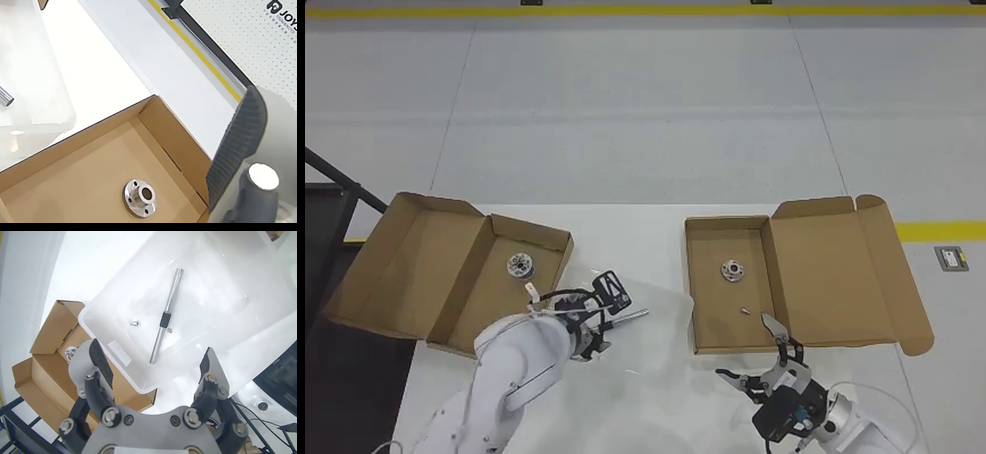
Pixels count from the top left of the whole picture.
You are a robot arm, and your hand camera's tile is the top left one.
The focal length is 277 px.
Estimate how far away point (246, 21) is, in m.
1.274
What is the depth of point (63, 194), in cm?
33.8
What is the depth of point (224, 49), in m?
1.384
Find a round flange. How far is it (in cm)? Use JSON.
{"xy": [141, 197], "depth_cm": 37.2}
